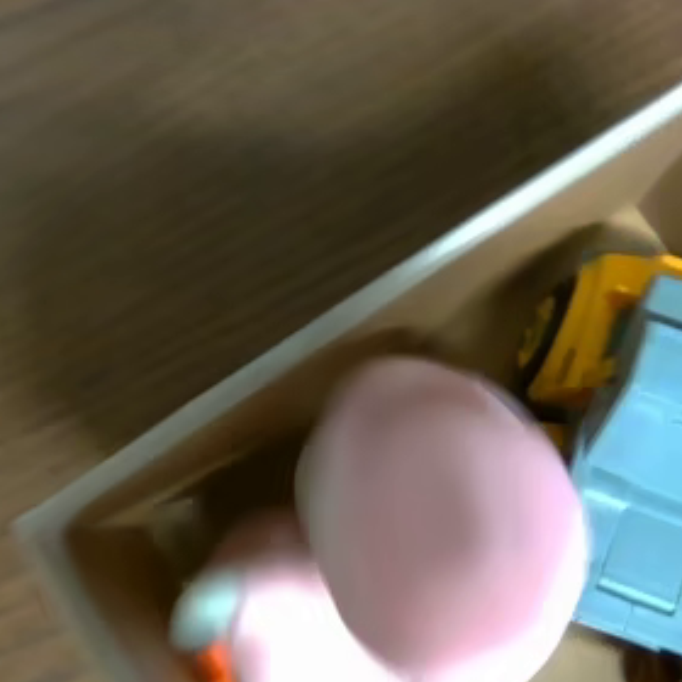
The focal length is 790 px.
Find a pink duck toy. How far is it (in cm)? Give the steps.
Position in the image: (376, 605)
Edge pixels: (298, 498), (531, 675)
Span in the image = sqrt((531 - 298)^2 + (675 - 498)^2) = 293 px
True span: about 5.4 cm
Distance from the camera = focal length * true span / span in the image = 790 * 5.4 / 293 = 14.6 cm
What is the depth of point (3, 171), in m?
0.255
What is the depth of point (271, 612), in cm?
17.5
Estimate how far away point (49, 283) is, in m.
0.250
